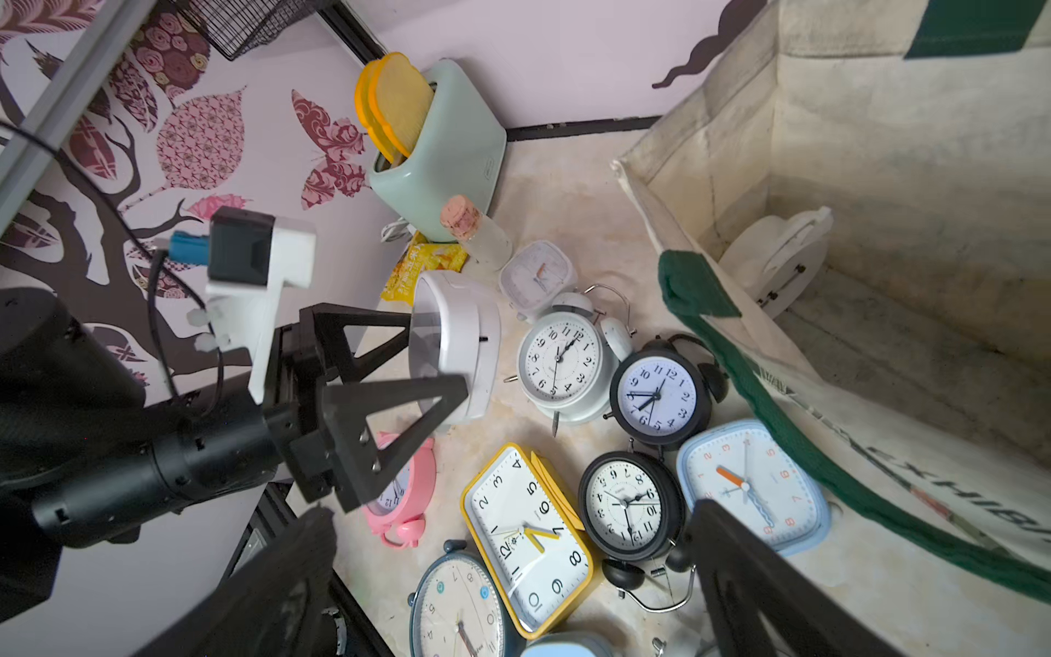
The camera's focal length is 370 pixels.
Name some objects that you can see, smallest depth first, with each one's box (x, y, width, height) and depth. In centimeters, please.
1. light blue square clock: [677, 419, 153, 137]; 30.5 cm
2. yellow rectangular clock: [461, 443, 135, 196]; 36.9 cm
3. blue round alarm clock: [409, 540, 116, 117]; 38.4 cm
4. glass bottle with cork: [440, 195, 73, 75]; 51.9 cm
5. mint green toaster: [367, 59, 139, 183]; 55.4 cm
6. yellow snack packet: [380, 232, 88, 74]; 62.1 cm

